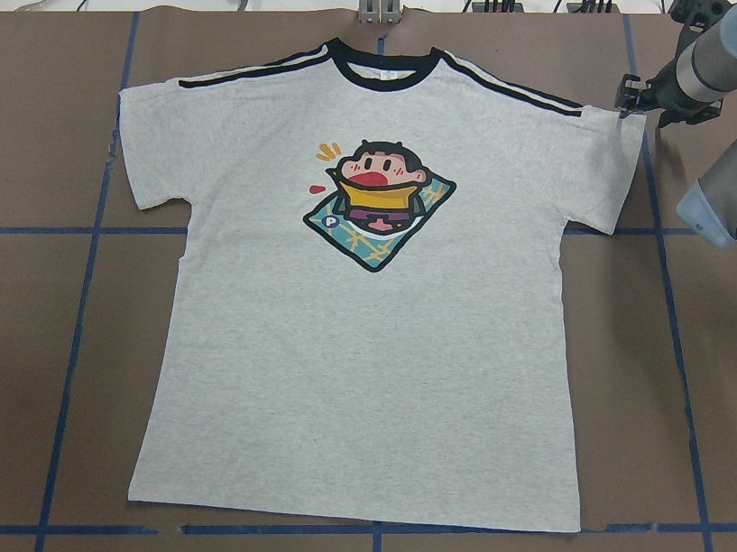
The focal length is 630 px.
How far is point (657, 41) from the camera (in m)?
1.025
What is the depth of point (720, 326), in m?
0.855
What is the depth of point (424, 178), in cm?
93.2
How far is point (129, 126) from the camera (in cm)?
94.8
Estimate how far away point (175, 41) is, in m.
1.009
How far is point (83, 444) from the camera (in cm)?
79.0
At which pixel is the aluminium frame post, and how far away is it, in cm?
(379, 2), 99.0 cm
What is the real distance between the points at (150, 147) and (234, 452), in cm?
47.2
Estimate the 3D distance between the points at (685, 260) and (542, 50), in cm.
40.9
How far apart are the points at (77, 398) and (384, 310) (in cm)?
41.2
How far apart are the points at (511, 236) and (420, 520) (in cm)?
40.5
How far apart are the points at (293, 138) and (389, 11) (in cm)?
27.0
